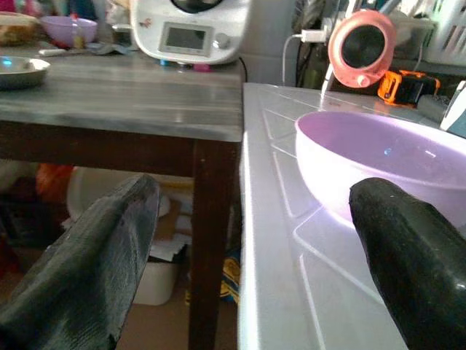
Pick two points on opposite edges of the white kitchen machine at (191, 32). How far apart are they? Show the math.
Physical span ≈ 26.9 cm
Edges: (134, 32), (245, 32)
Span in the image = 245 - 134 = 111 px
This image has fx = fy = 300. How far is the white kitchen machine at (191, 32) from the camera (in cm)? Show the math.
Depth = focal length × physical span / span in the image = 300 × 26.9 / 111 = 72.7 cm
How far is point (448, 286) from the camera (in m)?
0.057
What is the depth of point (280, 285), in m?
0.163
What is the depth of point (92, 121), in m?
0.381
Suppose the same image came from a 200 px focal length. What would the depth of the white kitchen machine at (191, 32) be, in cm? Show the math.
Depth = focal length × physical span / span in the image = 200 × 26.9 / 111 = 48.5 cm
